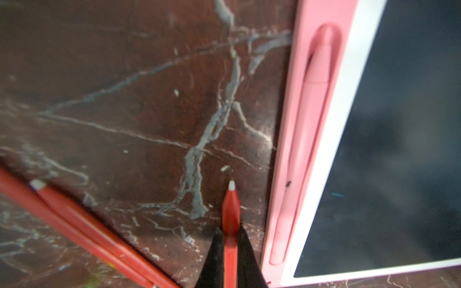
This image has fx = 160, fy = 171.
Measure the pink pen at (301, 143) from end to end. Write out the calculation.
Real span ≈ 12.1 cm
Endpoints: (271, 264), (330, 27)
Apparent span = √((330 − 271)² + (264 − 27)²) = 244 px
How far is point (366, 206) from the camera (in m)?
0.088
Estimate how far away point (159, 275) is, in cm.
10.5
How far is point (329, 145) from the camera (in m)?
0.067
